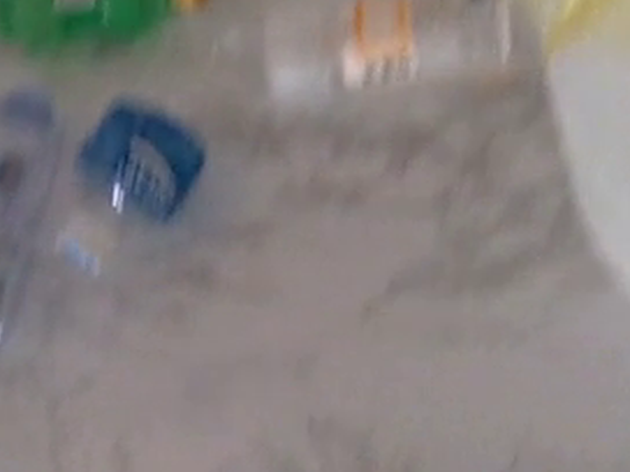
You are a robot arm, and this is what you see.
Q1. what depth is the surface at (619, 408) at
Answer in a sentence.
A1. The surface at (619, 408) has a depth from the camera of 40.7 cm.

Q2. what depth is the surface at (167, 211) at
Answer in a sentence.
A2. The surface at (167, 211) has a depth from the camera of 49.8 cm.

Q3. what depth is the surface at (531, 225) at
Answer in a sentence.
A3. The surface at (531, 225) has a depth from the camera of 46.4 cm.

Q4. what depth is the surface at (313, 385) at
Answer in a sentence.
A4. The surface at (313, 385) has a depth from the camera of 44.8 cm.

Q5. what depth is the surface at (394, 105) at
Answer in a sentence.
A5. The surface at (394, 105) has a depth from the camera of 52.6 cm.

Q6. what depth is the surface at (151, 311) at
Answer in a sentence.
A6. The surface at (151, 311) has a depth from the camera of 49.6 cm.

